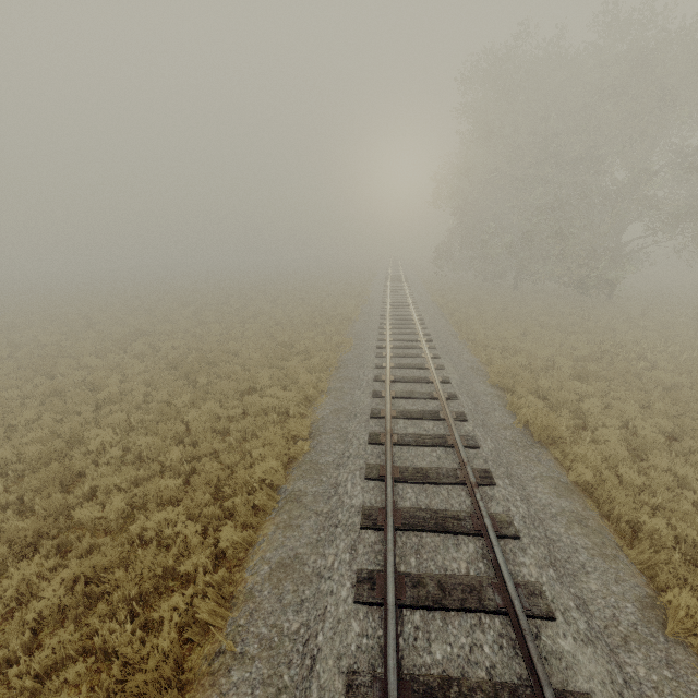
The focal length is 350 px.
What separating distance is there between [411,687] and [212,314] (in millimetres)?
22334

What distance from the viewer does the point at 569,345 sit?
15719 mm

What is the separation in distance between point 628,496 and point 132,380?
48.0ft

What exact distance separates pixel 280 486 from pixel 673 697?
615cm

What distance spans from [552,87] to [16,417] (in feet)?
108

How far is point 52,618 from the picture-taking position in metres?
5.02

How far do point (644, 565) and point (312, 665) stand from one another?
5.21 metres

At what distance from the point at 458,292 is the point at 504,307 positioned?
693 centimetres

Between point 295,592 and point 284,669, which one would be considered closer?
point 284,669

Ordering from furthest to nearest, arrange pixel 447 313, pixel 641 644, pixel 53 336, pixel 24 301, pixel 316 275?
pixel 316 275, pixel 24 301, pixel 447 313, pixel 53 336, pixel 641 644

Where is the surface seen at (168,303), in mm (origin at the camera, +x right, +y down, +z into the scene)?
(-14198, -3560, 27453)

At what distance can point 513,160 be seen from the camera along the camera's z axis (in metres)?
23.0

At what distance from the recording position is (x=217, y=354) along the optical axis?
14.8 meters

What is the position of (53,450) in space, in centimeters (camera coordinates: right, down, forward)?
(-709, 245, 839)

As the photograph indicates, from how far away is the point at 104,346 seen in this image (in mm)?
16312

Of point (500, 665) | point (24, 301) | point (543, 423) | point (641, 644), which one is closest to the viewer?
point (500, 665)

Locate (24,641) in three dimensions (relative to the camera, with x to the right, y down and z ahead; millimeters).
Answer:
(-4303, 3884, 4629)

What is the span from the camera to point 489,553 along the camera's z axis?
5.16 meters

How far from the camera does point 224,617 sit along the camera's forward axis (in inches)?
189

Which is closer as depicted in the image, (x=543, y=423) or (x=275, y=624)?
(x=275, y=624)

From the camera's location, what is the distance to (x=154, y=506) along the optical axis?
22.5 feet

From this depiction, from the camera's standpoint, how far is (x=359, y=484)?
6734 millimetres
